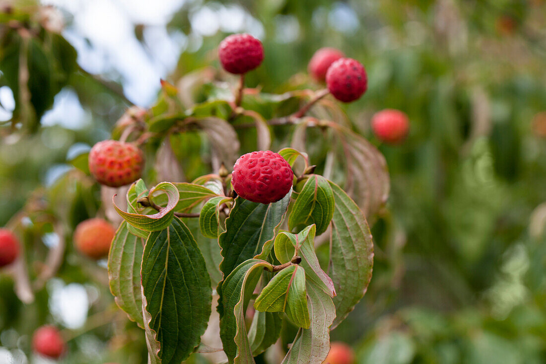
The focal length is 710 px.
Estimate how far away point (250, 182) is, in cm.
22.1
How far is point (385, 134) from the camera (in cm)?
49.0
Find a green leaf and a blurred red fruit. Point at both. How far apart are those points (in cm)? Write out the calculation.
Green leaf: pixel (349, 254), depth ~ 24.1 cm
Blurred red fruit: pixel (115, 163), depth ~ 27.9 cm
Difference across the image ~ 9.4 cm
Depth difference = 27.9 - 24.1 = 3.8 cm
Total distance = sqrt(difference across the image**2 + depth difference**2) = sqrt(9.4**2 + 3.8**2) = 10.1 cm
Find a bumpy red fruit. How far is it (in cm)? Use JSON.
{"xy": [262, 177], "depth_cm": 21.8}
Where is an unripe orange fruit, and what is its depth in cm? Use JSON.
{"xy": [94, 238], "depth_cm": 38.2}
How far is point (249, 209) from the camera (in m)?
0.236
